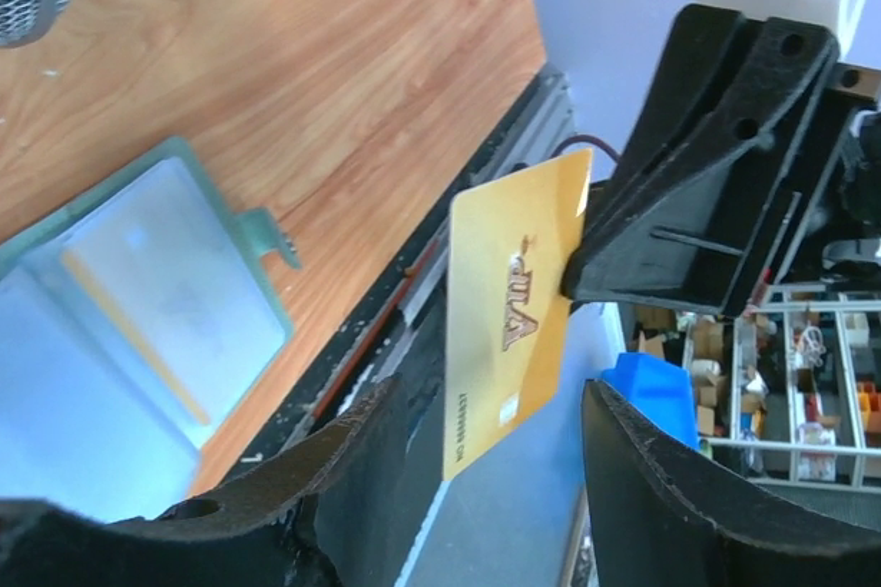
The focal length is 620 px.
(1) fingertips—the gold card at (516,216) distance?
Solution: about 4.1 cm
